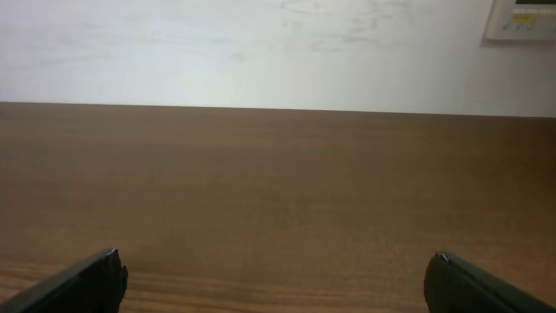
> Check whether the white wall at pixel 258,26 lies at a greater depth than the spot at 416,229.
yes
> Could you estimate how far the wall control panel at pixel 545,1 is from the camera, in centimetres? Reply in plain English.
The wall control panel at pixel 545,1 has a depth from the camera of 51.5 cm.
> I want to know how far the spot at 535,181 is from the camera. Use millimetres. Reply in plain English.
The range from the camera to the spot at 535,181 is 439 mm.
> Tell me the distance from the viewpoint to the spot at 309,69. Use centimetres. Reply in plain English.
The spot at 309,69 sits 58.7 cm from the camera.
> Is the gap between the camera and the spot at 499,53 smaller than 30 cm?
no
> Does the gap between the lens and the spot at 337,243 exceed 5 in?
yes
